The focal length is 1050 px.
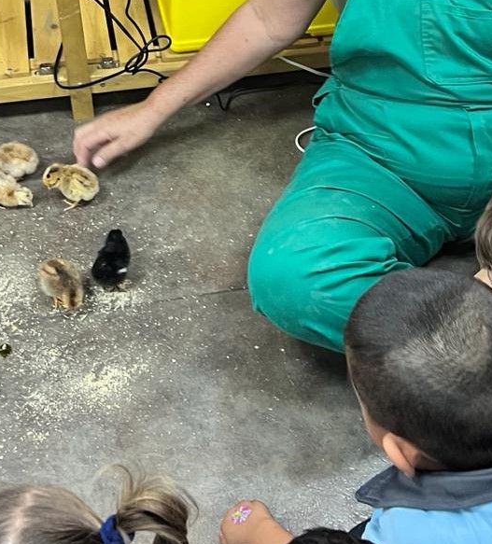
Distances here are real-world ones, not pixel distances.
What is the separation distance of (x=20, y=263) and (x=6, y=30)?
2.20 feet

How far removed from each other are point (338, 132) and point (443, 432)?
0.92 metres

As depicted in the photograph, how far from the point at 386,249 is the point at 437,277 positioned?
0.56 m

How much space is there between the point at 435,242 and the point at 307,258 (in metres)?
0.31

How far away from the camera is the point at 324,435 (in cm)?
173

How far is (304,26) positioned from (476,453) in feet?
3.57

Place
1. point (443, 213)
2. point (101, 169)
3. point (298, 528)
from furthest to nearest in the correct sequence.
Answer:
point (101, 169), point (443, 213), point (298, 528)

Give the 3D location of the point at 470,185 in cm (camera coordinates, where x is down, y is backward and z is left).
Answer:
(-15, -180, -39)

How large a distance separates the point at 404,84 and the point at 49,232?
76cm

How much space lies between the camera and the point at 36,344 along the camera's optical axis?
6.16 feet

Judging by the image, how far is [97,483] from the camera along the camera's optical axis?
166 centimetres

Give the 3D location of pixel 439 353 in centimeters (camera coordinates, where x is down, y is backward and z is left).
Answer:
(9, -112, -21)

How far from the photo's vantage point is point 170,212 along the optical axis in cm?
214

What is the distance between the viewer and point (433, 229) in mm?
1854

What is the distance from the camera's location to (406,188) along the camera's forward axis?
1.83m

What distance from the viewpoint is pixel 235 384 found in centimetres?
181

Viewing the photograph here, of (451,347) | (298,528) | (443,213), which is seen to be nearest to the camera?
(451,347)

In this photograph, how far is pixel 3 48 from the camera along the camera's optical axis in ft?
7.76

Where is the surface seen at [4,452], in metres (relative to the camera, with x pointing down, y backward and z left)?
(0.29, -1.71, 0.38)

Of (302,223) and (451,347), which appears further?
(302,223)

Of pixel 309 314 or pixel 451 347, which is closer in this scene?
pixel 451 347

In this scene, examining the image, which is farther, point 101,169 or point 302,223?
point 101,169

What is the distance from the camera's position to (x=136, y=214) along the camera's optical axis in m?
2.14
